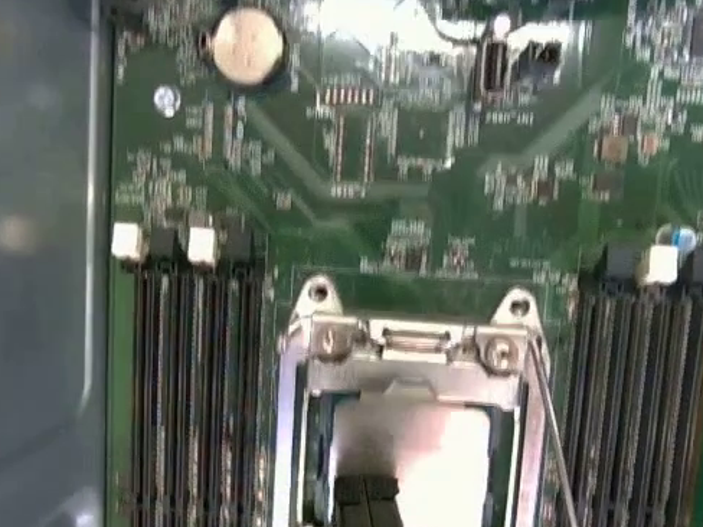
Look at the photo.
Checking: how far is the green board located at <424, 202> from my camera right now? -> approx. 16.0 centimeters
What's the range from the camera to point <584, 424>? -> approx. 15.9 centimeters
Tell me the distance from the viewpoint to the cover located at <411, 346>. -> approx. 15.7 centimeters
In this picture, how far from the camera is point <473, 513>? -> approx. 15.7 centimeters
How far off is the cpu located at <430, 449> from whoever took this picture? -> approx. 15.6 centimeters
